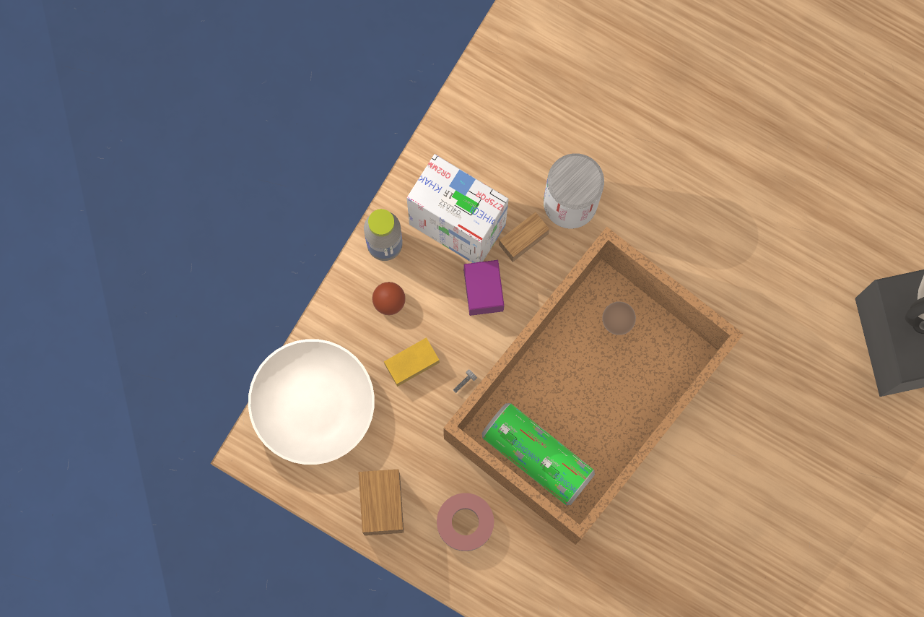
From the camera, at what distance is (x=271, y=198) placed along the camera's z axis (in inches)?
139.02

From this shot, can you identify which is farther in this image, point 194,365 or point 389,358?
point 194,365

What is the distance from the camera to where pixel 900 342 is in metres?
2.473

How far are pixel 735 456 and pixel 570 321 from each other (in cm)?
25.3

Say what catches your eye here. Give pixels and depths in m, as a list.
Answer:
- bottle (383, 235): 2.496 m

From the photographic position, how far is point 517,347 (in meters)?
2.479

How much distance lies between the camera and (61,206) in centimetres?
352.7

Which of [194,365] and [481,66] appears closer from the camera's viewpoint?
[481,66]

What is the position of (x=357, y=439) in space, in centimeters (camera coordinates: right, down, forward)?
(-12.3, 15.4, 254.8)

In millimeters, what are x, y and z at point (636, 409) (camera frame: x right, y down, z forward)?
(208, 120, 2585)

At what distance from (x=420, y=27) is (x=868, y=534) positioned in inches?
53.76

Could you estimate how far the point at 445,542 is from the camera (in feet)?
8.342

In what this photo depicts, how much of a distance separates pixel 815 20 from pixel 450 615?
1.216 metres

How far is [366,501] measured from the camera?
8.217 ft

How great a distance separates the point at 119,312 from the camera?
3499 millimetres

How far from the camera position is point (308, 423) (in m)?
2.580

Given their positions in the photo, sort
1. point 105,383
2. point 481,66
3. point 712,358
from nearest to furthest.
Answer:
point 712,358
point 481,66
point 105,383

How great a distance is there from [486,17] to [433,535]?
638 millimetres
